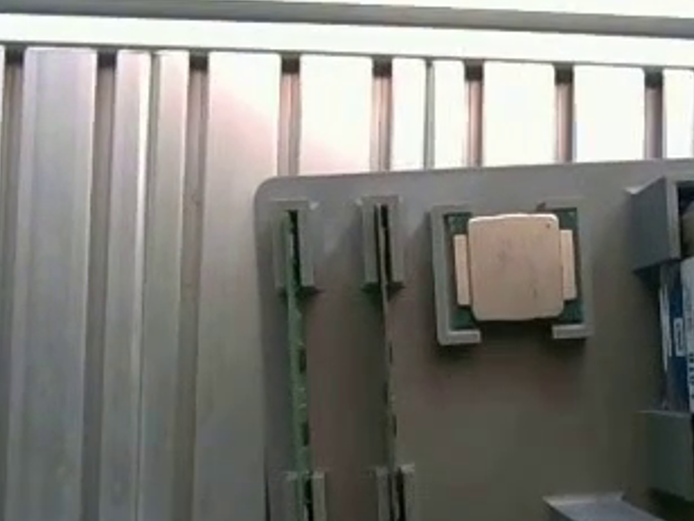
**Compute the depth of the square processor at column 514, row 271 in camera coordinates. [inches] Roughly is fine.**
14

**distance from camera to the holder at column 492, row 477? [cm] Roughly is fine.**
36

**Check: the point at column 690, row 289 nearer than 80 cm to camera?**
yes

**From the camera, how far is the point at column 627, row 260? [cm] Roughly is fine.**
38

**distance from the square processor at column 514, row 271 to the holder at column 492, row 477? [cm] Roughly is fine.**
9

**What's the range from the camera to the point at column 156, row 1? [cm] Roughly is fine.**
40

